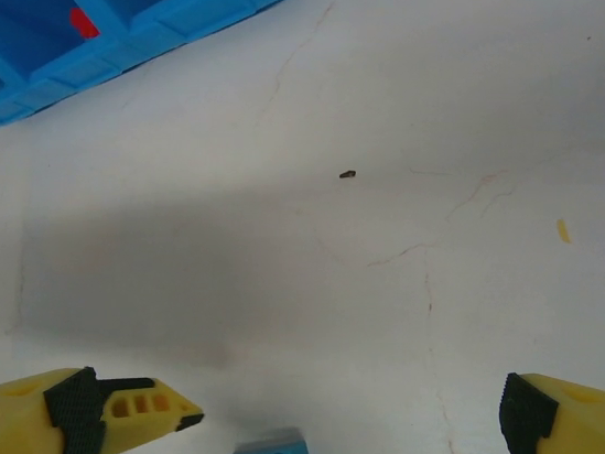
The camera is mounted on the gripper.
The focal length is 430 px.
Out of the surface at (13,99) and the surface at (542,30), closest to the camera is the surface at (542,30).
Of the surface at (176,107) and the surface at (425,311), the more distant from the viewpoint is the surface at (176,107).
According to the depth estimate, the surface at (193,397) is 32.4 centimetres from the camera.
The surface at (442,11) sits 26.0 centimetres from the camera.
